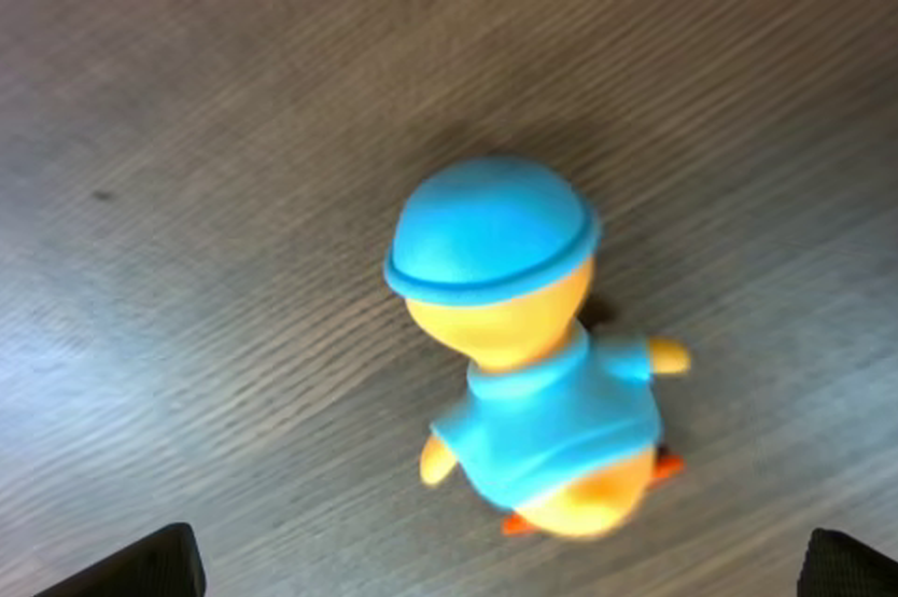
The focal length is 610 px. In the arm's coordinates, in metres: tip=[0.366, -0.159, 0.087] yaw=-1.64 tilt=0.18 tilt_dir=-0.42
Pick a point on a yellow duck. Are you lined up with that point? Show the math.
Yellow duck: at (551, 430)
Spot straight below the gripper: (491, 402)
Error right in the image: about 0.015 m
Error up in the image: about -0.005 m
Image right, in the arm's axes = (cos(yaw), sin(yaw)) = (cos(-1.64), sin(-1.64)) = (-0.069, -0.998)
Image up, in the arm's axes = (-sin(yaw), cos(yaw)) = (0.998, -0.069)
Move = error right * image right + error up * image up = 0.015 * (-0.069, -0.998) + (-0.005) * (0.998, -0.069) = (-0.006, -0.015) m
New position = tip + move = (0.366, -0.159) + (-0.006, -0.015) = (0.360, -0.174) m
Distance to move = sqrt((-0.006)^2 + (-0.015)^2) = 0.016 m
Lined up (within 0.02 m)? 0.016 < 0.02, so yes
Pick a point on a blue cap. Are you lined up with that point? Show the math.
Blue cap: at (497, 232)
Spot straight below the gripper: (491, 402)
Error right in the image: about 0.001 m
Error up in the image: about 0.045 m
Image right, in the arm's axes = (cos(yaw), sin(yaw)) = (cos(-1.64), sin(-1.64)) = (-0.069, -0.998)
Image up, in the arm's axes = (-sin(yaw), cos(yaw)) = (0.998, -0.069)
Move = error right * image right + error up * image up = 0.001 * (-0.069, -0.998) + 0.045 * (0.998, -0.069) = (0.045, -0.004) m
New position = tip + move = (0.366, -0.159) + (0.045, -0.004) = (0.411, -0.163) m
Distance to move = sqrt(0.045^2 + (-0.004)^2) = 0.045 m
Lined up (within 0.02 m)? 0.045 >= 0.02, so no
